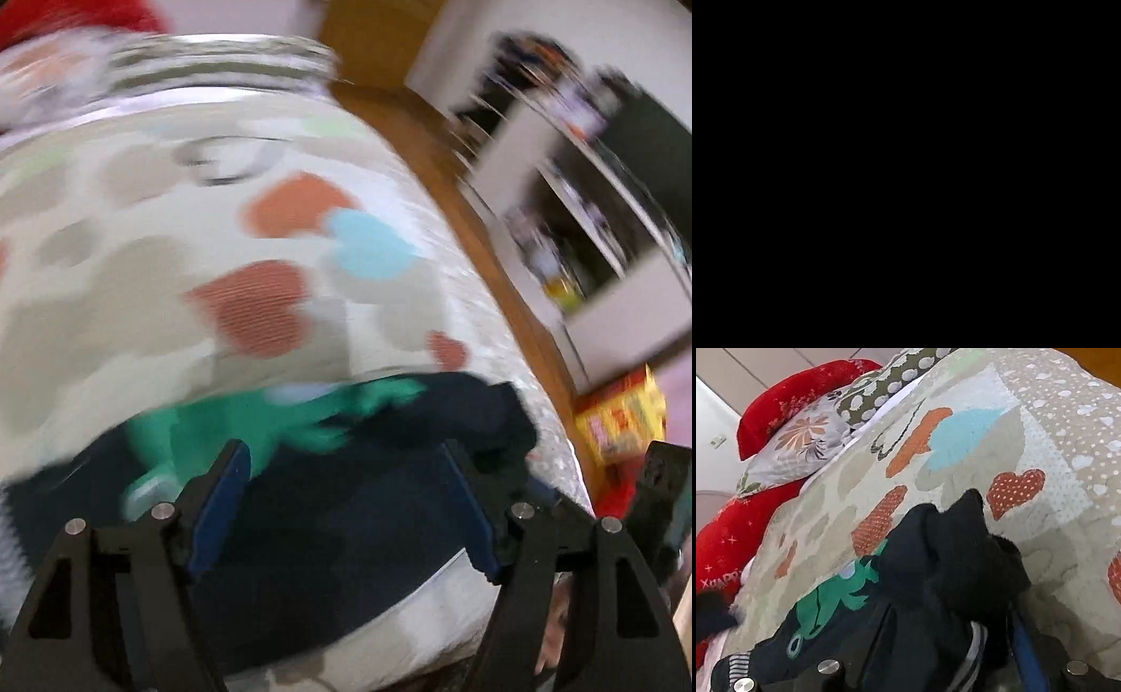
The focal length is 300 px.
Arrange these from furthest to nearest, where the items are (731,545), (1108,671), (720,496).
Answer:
(720,496) → (731,545) → (1108,671)

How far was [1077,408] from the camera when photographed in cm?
19.8

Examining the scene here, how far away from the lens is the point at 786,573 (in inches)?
19.06

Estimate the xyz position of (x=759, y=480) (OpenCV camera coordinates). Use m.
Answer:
(-0.476, -0.127, 0.856)

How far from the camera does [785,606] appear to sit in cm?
39.8

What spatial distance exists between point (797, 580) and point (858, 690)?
1.235 feet

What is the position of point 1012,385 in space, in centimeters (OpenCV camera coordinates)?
(10.6, -14.4, 27.7)

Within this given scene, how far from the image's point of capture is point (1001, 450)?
228 mm

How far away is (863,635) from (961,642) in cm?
4.6

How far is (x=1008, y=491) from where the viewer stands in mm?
195

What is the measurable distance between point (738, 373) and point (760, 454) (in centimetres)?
182.7

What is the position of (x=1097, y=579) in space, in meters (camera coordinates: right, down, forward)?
(0.084, 0.026, 0.111)

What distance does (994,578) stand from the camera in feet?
0.355

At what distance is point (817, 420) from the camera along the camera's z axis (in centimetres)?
87.0

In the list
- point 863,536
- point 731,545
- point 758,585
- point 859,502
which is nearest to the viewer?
point 863,536

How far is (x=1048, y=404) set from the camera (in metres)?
0.224

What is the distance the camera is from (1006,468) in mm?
211

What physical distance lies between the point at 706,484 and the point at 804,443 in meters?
1.540

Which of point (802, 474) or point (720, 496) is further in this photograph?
point (720, 496)

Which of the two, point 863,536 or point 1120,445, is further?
point 863,536

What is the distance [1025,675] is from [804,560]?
0.413 m

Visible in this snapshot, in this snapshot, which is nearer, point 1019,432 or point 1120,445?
point 1120,445
